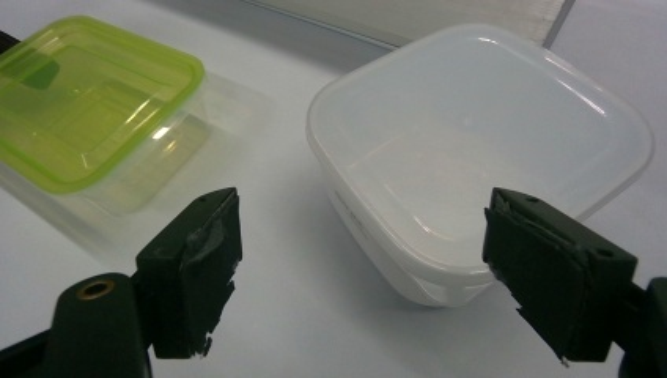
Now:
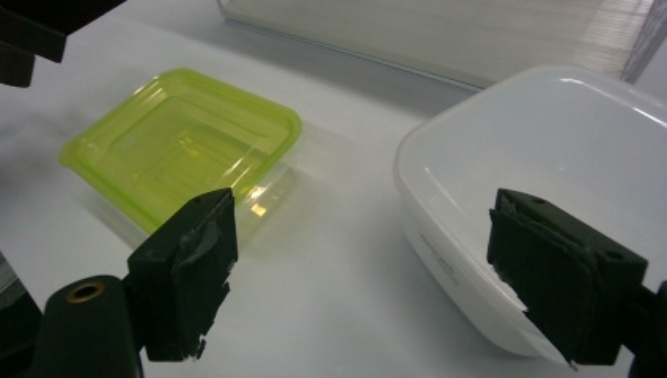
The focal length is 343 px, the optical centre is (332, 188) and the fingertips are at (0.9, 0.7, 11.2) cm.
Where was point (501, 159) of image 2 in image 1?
[417, 120]
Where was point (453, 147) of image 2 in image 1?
[368, 106]
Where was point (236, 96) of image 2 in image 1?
[139, 46]
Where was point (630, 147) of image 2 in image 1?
[540, 109]
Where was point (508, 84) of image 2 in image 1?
[426, 42]
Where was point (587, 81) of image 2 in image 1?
[502, 41]
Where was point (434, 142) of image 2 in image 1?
[348, 100]
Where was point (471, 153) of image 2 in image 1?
[386, 113]
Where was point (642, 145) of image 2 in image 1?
[551, 108]
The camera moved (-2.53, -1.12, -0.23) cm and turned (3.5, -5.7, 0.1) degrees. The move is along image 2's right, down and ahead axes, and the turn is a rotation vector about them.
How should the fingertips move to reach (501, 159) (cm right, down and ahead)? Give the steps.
Same point in image 1: (417, 120)
Lens distortion: small
With the camera's turn undone = (417, 120) rotated by (-3.5, 5.7, -0.1) degrees = (453, 140)
Disparity in x = 453 - 501 = -48 px
Pixels from centre = 453 - 332 = 121 px
Depth = (focal length * move right - pixels from centre * move ahead) / disparity = (343 * (-2.53) - 121 * (-0.23)) / (-48) = (-867.79 - (-27.83)) / (-48) = -839.96 / (-48) = 17.5 cm
Right of the camera = (x - centre x) * depth / focal length = (501 - 332) * 17.5 / 343 = 8.6 cm
Down from the camera = (y - centre y) * depth / focal length = (159 - 188) * 17.5 / 343 = -1.5 cm
Offset = (right, down, depth) - fingertips = (8.6, -1.5, 17.5) - (0.9, 0.7, 11.2) = (7.7, -2.2, 6.3) cm
If I closed now, would that point be between the fingertips? no
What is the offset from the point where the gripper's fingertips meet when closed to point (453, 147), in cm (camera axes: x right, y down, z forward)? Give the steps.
Same point in image 1: (368, 106)
Lens distortion: small
With the camera's turn undone = (368, 106) rotated by (-3.5, 5.7, -0.1) degrees = (402, 127)
Disparity in x = 402 - 453 = -51 px
Pixels from centre = 402 - 332 = 70 px
Depth = (focal length * move right - pixels from centre * move ahead) / disparity = (343 * (-2.53) - 70 * (-0.23)) / (-51) = (-867.79 - (-16.1)) / (-51) = -851.69 / (-51) = 16.7 cm
Right of the camera = (x - centre x) * depth / focal length = (453 - 332) * 16.7 / 343 = 5.9 cm
Down from the camera = (y - centre y) * depth / focal length = (147 - 188) * 16.7 / 343 = -2.0 cm
Offset = (right, down, depth) - fingertips = (5.9, -2.0, 16.7) - (0.9, 0.7, 11.2) = (5.0, -2.7, 5.5) cm
If I closed now, would that point be between the fingertips? no
